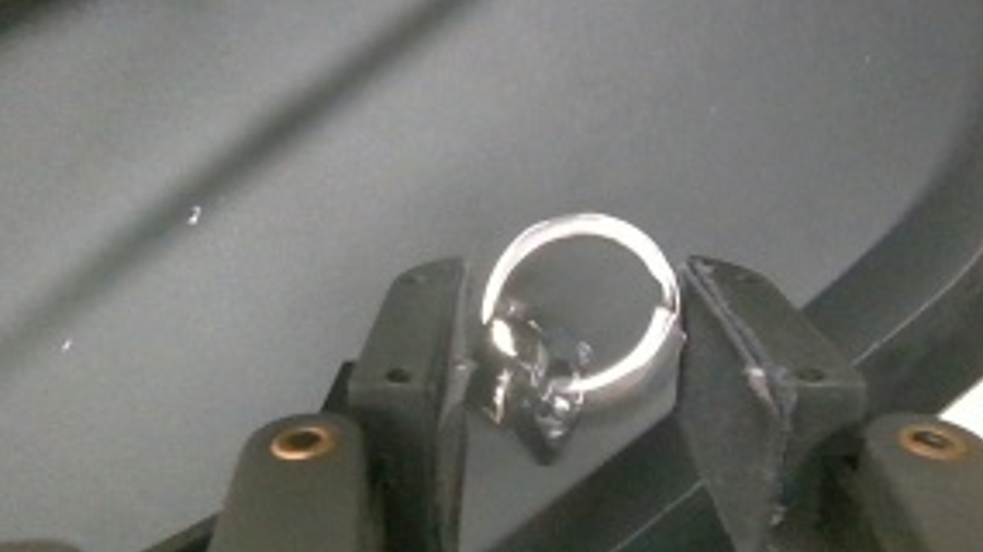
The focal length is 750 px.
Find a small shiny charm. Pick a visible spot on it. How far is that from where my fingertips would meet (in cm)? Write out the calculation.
Where the fingertips would meet: at (567, 322), depth ≈ 11.4 cm
Small shiny charm: at (536, 381), depth ≈ 12.7 cm
Forward = object depth − fingertip depth = 12.7 − 11.4 = 1.3 cm
Right of the fingertips ≈ -0.4 cm
Down from the fingertips ≈ 1.1 cm
Straight-line distance = √(forward² + right² + down²) = √(1.3² + (-0.4)² + 1.1²) = 1.7 cm
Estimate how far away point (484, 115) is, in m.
0.142
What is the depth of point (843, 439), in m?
0.075
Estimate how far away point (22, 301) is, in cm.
13.5
